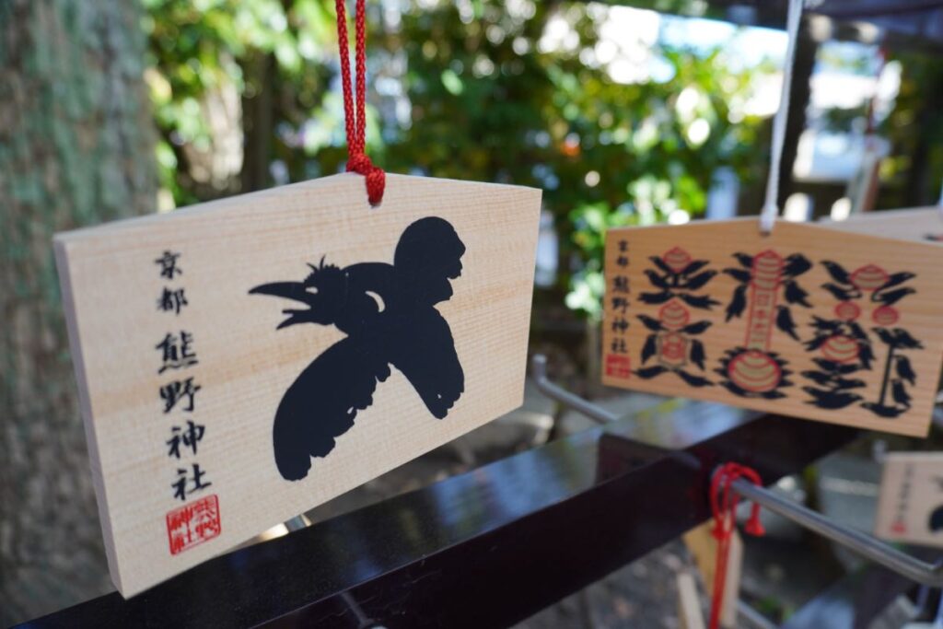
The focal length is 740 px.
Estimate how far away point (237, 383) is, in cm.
19.6
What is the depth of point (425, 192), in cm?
23.3
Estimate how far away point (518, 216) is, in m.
0.270
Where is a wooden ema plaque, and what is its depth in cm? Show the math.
Position in the image: (288, 352)
Opposite edges: (88, 442), (534, 235)
Span in the image = sqrt((534 - 88)^2 + (442 - 235)^2) = 492 px
Real span: about 13.5 cm
Distance = focal length * real span / span in the image = 740 * 13.5 / 492 = 20.3 cm
